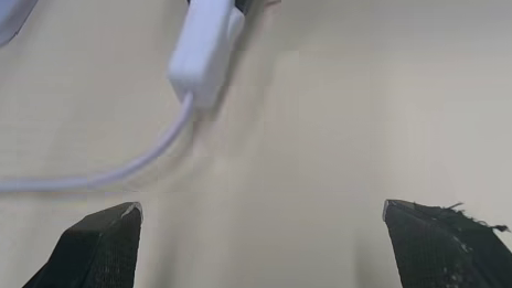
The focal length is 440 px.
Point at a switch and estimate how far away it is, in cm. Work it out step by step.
Position in the image: (204, 25)
Endpoints: (185, 19), (239, 34)
Apparent span = √((239 - 185)² + (34 - 19)²) = 56 px
Physical span ≈ 2.1 cm
Distance = focal length × physical span / apparent span = 440 × 2.1 / 56 = 16.5 cm
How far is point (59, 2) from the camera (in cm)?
23.6
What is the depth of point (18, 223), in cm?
17.4
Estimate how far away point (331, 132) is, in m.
0.16
